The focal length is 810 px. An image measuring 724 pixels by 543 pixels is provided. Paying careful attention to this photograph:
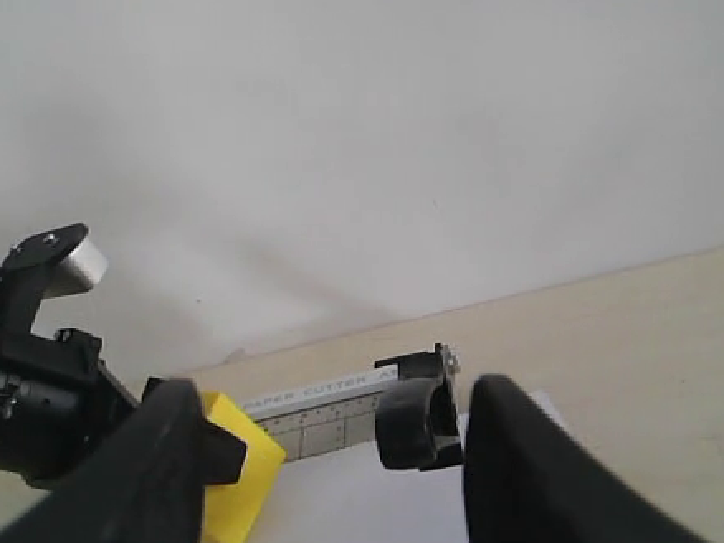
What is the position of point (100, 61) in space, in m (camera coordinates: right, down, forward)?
(-0.198, -0.158, 0.601)

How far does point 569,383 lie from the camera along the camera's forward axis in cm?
57.0

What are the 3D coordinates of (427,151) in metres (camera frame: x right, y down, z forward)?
(0.051, -0.094, 0.632)

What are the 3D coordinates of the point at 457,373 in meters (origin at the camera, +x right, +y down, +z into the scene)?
(0.070, 0.075, 0.611)

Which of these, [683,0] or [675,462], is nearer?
[675,462]

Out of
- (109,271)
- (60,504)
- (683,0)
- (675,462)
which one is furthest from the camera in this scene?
(109,271)

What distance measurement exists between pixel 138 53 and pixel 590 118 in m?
0.344

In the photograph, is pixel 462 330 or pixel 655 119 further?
pixel 462 330

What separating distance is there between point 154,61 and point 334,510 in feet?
1.143

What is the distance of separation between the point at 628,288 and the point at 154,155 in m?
0.391

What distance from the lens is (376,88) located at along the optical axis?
1.992ft

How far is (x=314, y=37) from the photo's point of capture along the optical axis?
58.8cm

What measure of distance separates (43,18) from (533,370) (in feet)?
1.444

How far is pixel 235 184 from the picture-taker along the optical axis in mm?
650

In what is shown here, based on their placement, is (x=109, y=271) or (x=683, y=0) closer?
(x=683, y=0)

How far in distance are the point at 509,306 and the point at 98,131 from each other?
36.3cm

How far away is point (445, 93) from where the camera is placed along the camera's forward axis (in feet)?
1.995

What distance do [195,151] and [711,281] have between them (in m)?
0.410

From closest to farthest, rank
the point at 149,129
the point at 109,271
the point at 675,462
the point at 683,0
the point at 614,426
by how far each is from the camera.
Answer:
1. the point at 675,462
2. the point at 614,426
3. the point at 683,0
4. the point at 149,129
5. the point at 109,271

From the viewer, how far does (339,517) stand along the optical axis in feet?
1.546

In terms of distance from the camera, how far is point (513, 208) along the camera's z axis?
655 mm

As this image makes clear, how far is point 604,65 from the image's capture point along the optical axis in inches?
23.44

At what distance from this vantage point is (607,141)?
625 millimetres
